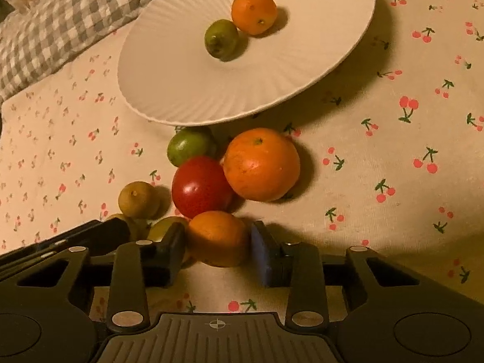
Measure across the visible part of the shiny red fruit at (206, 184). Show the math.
Physical size ≈ 3.4 cm
Opposite edges: (171, 193), (226, 179)
Size in pixels = √((226 − 171)² + (193 − 179)²) = 57 px
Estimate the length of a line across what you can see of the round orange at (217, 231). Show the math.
Physical size ≈ 2.6 cm
Opposite edges: (217, 211), (217, 266)
Size in pixels = 266 − 211 = 55 px
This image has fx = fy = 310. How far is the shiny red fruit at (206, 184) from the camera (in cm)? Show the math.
Distance from the camera = focal length × physical size / size in pixels = 310 × 3.4 / 57 = 18.5 cm
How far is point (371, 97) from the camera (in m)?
0.169
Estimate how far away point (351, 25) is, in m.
0.161
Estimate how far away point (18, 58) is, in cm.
40.8
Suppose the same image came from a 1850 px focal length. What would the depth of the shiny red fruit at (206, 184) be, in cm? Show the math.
Distance from the camera = focal length × physical size / size in pixels = 1850 × 3.4 / 57 = 110.4 cm
